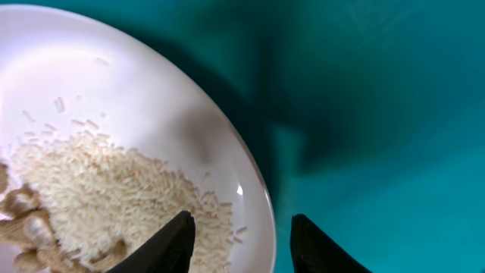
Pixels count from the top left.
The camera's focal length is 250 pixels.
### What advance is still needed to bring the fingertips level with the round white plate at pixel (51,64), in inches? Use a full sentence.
Along the tool axis, the round white plate at pixel (51,64) sits beyond the tool tip by 2.0 in.

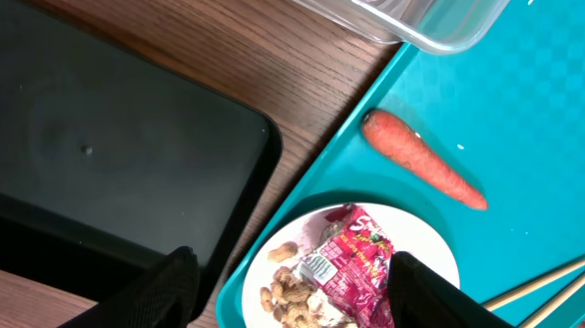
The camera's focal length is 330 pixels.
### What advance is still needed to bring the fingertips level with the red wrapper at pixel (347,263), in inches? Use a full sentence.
Along the tool axis, the red wrapper at pixel (347,263) sits beyond the tool tip by 5.0 in.

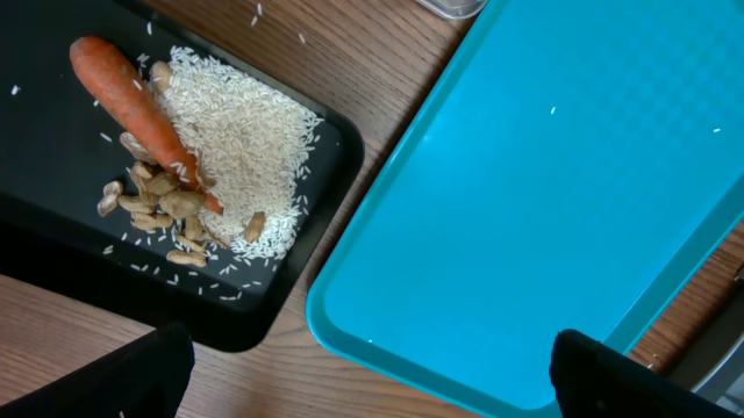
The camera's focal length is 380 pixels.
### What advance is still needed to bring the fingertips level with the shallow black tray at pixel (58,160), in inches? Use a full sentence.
Along the tool axis, the shallow black tray at pixel (58,160) sits beyond the tool tip by 6.6 in.

